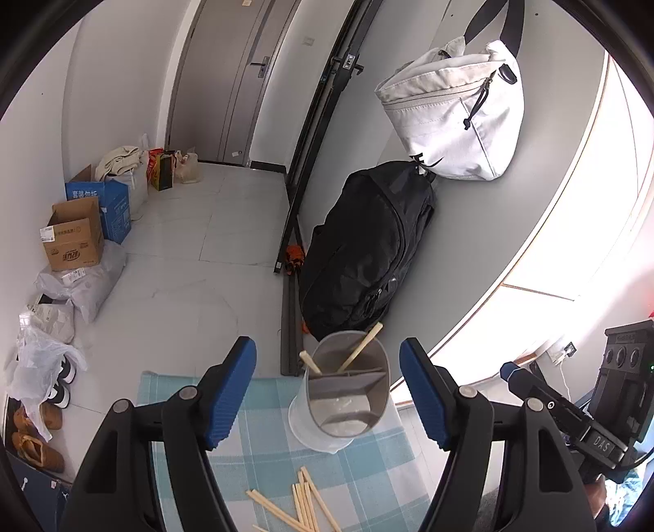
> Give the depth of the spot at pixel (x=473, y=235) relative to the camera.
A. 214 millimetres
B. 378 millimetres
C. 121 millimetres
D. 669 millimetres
B
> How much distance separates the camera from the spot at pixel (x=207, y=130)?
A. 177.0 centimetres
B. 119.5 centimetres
A
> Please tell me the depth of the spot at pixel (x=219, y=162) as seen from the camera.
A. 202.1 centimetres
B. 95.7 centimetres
A
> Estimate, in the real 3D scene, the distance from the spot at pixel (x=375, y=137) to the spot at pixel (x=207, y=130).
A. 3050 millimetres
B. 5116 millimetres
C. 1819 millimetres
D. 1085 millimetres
C
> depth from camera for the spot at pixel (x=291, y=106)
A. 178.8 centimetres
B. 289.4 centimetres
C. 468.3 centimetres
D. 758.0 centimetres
A
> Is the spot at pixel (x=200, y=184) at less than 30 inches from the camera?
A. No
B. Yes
A
